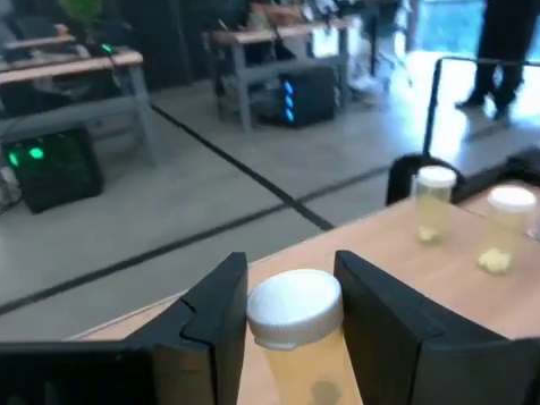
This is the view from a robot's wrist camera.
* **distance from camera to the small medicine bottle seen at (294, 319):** 0.1m.
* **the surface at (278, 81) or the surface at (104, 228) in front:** The surface at (104, 228).
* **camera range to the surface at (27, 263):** 1.9m.
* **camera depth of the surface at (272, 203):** 2.2m.
